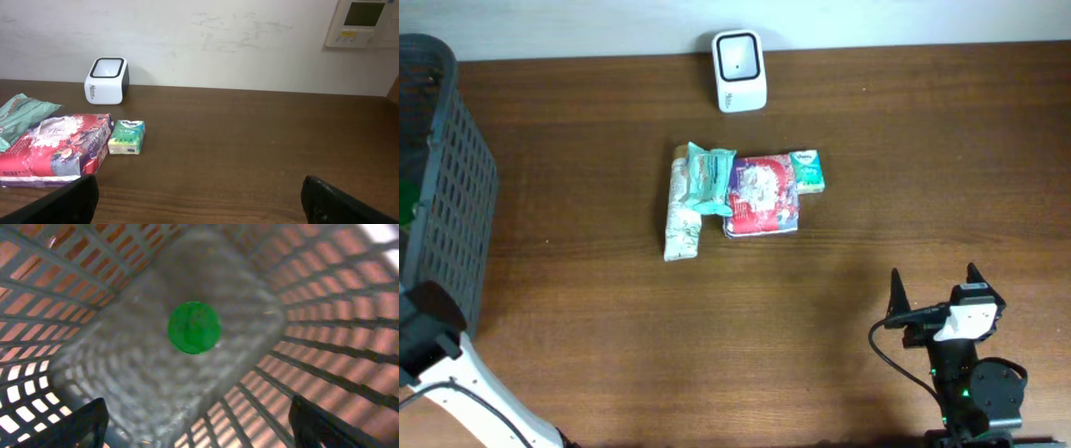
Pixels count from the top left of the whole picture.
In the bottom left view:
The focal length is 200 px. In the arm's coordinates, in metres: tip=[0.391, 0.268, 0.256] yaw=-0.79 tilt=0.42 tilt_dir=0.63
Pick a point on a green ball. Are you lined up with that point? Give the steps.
Green ball: at (194, 327)
Going straight down, the gripper lands at: (189, 351)
Error right in the picture ~ 0.004 m
Error up in the picture ~ 0.038 m
Picture right, in the arm's axes = (cos(yaw), sin(yaw)) = (cos(-0.79), sin(-0.79)) = (0.704, -0.710)
Picture up, in the arm's axes = (-sin(yaw), cos(yaw)) = (0.710, 0.704)
Move = error right * picture right + error up * picture up = 0.004 * (0.704, -0.710) + 0.038 * (0.710, 0.704) = (0.030, 0.024) m
Target = tip + move = (0.391, 0.268) + (0.030, 0.024) = (0.421, 0.292) m
Length of the move = sqrt(0.030**2 + 0.024**2) = 0.038 m
Lined up (within 0.02 m)? 0.038 >= 0.02, so no
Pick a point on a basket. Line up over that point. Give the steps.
Basket: at (324, 317)
Going straight down, the gripper lands at: (189, 351)
Error right in the picture ~ 0.168 m
Error up in the picture ~ 0.053 m
Picture right, in the arm's axes = (cos(yaw), sin(yaw)) = (cos(-0.79), sin(-0.79)) = (0.704, -0.710)
Picture up, in the arm's axes = (-sin(yaw), cos(yaw)) = (0.710, 0.704)
Move = error right * picture right + error up * picture up = 0.168 * (0.704, -0.710) + 0.053 * (0.710, 0.704) = (0.156, -0.082) m
Target = tip + move = (0.391, 0.268) + (0.156, -0.082) = (0.547, 0.186) m
Length of the move = sqrt(0.156**2 + (-0.082)**2) = 0.176 m
Lined up before the move (within 0.02 m)? 0.176 >= 0.02, so no
